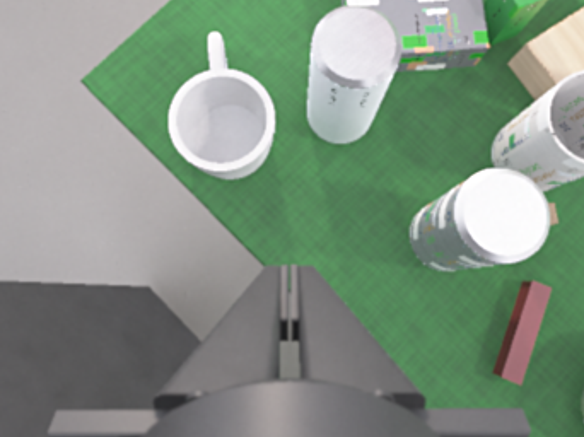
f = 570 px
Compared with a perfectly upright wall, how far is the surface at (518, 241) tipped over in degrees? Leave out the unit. 89
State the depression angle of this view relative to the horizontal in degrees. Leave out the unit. 83
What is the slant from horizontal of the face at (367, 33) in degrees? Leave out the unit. 0
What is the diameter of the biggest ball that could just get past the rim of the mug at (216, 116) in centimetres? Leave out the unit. 6.5
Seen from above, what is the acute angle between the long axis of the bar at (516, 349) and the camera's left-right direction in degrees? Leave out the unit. 68
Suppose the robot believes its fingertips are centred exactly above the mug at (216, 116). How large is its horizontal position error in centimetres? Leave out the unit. 12.5
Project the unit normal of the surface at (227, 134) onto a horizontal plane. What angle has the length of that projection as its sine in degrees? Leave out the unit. 0
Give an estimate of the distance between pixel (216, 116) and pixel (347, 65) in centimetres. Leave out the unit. 15.7
